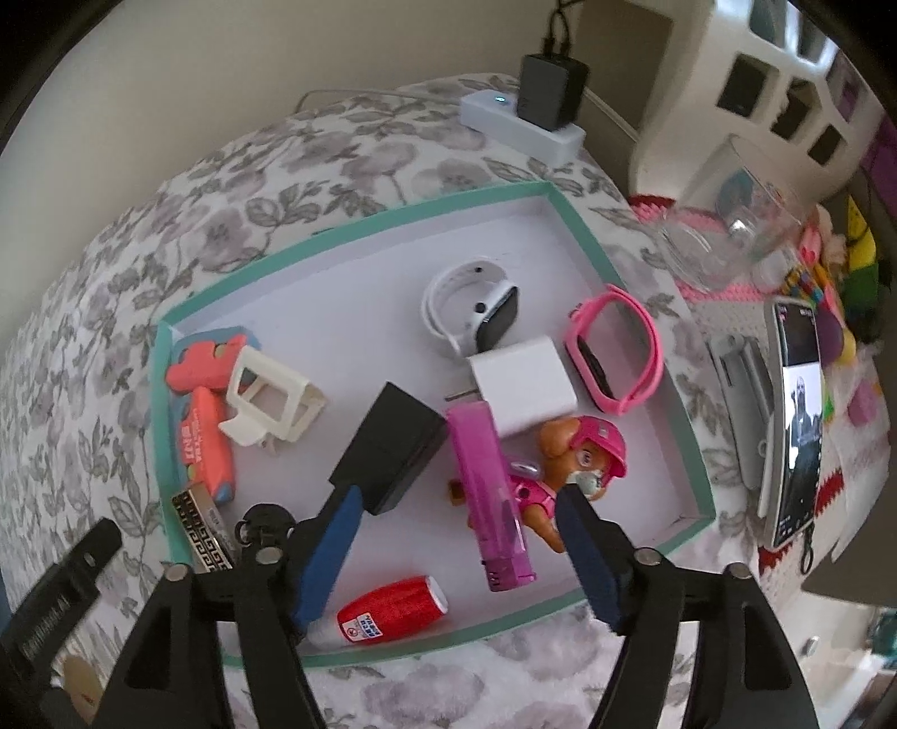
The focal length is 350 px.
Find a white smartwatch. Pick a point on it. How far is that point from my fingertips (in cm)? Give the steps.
Where the fingertips would meet: at (457, 490), depth ≈ 12.9 cm
White smartwatch: at (493, 312), depth ≈ 16.3 cm
Forward = object depth - fingertip depth = 16.3 - 12.9 = 3.4 cm
Right of the fingertips ≈ 1.8 cm
Down from the fingertips ≈ -7.6 cm
Total distance = √(forward² + right² + down²) = √(3.4² + 1.8² + (-7.6)²) = 8.5 cm
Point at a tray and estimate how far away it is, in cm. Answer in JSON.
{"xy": [331, 304], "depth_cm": 20.2}
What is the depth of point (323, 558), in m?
0.078
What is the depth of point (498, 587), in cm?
12.3
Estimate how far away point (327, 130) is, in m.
0.269
